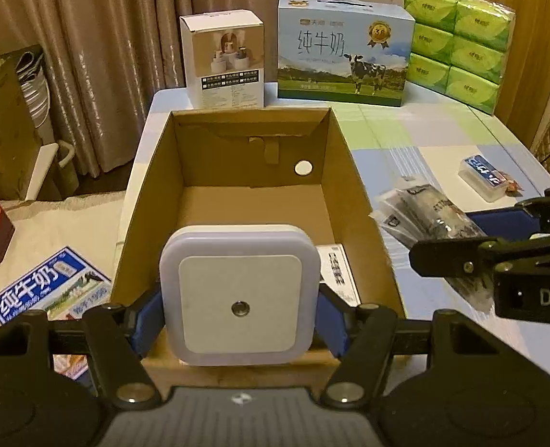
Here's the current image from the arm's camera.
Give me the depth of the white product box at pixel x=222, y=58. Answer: 586 millimetres
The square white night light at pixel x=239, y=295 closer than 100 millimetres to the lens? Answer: no
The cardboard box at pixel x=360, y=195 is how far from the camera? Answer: 343 millimetres
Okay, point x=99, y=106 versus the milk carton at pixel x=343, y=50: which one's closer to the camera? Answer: the milk carton at pixel x=343, y=50
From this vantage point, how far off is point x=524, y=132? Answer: 1025 millimetres
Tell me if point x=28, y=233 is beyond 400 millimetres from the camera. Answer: yes
